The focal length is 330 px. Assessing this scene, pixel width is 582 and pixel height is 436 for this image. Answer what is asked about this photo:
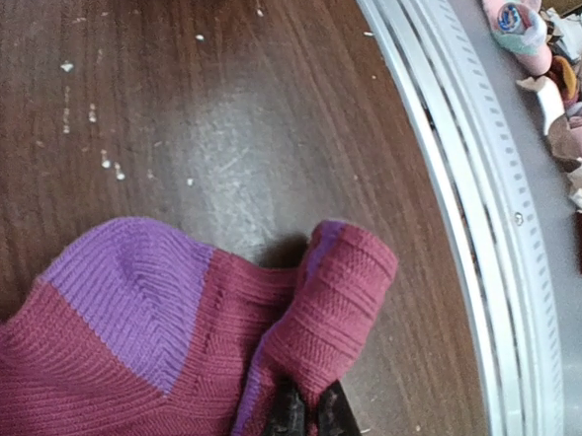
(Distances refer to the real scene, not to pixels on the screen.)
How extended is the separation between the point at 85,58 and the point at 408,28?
192 millimetres

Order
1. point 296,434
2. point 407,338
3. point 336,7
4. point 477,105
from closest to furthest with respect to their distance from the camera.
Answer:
point 296,434 → point 407,338 → point 336,7 → point 477,105

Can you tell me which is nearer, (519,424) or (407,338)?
(407,338)

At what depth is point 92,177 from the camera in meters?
0.09

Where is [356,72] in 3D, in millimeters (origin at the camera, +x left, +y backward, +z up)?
(-32, -152, 72)

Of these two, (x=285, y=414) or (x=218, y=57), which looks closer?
(x=285, y=414)

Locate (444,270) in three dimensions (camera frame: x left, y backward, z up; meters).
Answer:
(-0.076, -0.153, -0.026)

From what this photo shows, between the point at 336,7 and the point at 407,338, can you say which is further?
the point at 336,7

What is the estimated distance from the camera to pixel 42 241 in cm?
7.7

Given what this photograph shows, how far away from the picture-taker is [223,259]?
94 mm

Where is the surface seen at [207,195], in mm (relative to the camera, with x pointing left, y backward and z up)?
(27, -105, 7)

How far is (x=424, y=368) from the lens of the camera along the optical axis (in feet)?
0.44

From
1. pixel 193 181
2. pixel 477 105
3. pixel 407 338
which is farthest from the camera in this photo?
pixel 477 105

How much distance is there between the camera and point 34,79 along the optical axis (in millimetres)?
82

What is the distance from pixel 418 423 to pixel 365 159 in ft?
0.41

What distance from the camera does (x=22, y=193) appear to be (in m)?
0.08

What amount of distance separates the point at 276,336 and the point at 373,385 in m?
0.06

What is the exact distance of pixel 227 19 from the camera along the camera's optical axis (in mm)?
122

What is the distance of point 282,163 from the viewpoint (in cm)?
12.0

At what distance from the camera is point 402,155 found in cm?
15.4

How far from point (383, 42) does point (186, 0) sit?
113 mm

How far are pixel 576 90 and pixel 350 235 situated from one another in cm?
39.7

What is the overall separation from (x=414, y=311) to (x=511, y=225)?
0.390 feet
